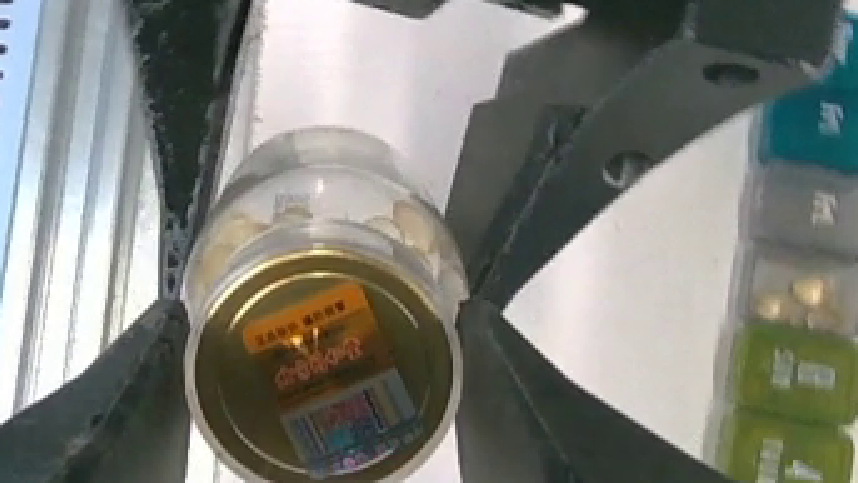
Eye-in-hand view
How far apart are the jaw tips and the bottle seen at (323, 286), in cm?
About 1.6 cm straight-line.
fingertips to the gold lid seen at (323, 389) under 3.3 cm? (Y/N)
Y
